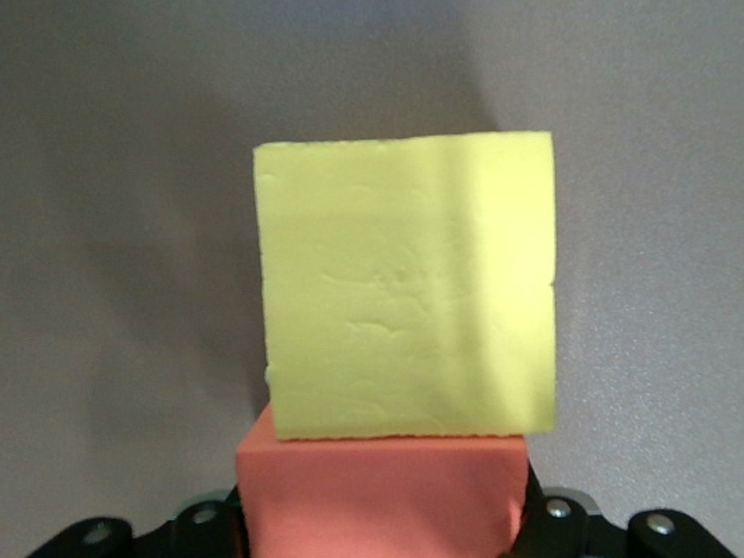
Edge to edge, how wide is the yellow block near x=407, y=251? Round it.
Approx. 6 cm.
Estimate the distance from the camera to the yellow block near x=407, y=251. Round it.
Approx. 11 cm.
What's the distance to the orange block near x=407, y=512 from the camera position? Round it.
Approx. 11 cm.
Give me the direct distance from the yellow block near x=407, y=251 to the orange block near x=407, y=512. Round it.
Approx. 5 cm.
